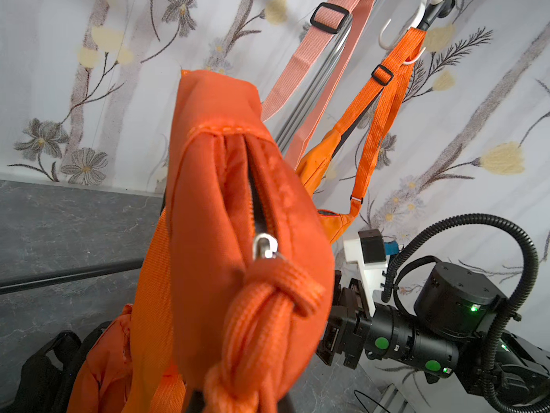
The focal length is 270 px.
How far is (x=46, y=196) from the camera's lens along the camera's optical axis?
0.490m

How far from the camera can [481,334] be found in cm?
31.0

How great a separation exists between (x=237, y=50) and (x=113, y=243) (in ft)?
1.770

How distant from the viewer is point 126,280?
1.547 ft

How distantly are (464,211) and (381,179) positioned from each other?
0.203 meters

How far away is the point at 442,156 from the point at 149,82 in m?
0.742

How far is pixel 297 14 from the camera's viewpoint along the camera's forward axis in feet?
2.458

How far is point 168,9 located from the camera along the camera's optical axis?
0.537 m

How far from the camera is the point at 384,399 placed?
0.696 metres

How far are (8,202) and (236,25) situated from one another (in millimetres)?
607

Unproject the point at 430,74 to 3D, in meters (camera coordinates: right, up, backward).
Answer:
(0.399, 0.325, -0.762)

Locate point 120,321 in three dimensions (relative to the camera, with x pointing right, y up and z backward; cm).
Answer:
(-18.8, -13.1, -30.1)

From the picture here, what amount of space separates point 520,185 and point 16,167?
3.569ft

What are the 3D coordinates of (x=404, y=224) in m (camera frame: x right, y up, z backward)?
(0.342, -0.046, -0.774)

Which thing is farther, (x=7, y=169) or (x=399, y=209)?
(x=399, y=209)

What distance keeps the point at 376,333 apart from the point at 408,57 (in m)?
0.430

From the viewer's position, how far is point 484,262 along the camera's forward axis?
27.08 inches

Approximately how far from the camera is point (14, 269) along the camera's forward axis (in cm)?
36.1

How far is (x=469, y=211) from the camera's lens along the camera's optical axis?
703 millimetres

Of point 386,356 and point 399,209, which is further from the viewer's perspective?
point 399,209

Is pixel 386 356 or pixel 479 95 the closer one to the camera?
pixel 386 356

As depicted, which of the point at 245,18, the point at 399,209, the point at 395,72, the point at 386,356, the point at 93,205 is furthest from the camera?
the point at 399,209

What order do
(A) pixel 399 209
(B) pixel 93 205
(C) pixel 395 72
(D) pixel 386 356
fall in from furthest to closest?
(A) pixel 399 209, (B) pixel 93 205, (C) pixel 395 72, (D) pixel 386 356
